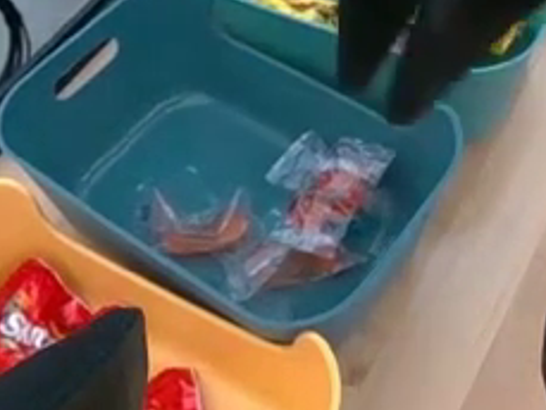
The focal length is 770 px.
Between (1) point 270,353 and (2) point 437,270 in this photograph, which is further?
(2) point 437,270

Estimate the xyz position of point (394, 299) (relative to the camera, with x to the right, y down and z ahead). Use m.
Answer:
(0.062, 0.049, 0.397)

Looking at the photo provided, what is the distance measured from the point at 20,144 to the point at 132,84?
0.250 ft

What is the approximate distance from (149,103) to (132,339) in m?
0.359

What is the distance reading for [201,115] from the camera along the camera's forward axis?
1.527 feet

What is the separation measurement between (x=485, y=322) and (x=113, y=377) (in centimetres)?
32.3

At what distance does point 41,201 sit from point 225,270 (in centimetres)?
10.3

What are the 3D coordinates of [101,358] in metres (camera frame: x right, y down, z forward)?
(-0.020, 0.018, 0.089)

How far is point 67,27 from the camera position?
0.490m

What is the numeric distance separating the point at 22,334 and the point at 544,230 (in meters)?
0.275

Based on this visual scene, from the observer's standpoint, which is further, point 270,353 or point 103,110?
point 103,110

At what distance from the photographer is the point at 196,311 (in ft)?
1.128

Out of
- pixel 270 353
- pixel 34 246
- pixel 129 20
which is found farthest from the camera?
pixel 129 20

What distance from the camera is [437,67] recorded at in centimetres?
23.6

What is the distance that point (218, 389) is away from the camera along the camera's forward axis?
373 millimetres

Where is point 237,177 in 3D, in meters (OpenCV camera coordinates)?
(-0.021, -0.015, 0.441)

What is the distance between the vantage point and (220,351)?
35.9 cm

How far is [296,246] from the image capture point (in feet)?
1.297

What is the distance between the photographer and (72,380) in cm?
8.2

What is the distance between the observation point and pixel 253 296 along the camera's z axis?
1.289ft

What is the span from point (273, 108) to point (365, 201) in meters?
0.085

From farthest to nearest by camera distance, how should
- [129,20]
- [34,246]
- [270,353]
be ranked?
[129,20]
[34,246]
[270,353]
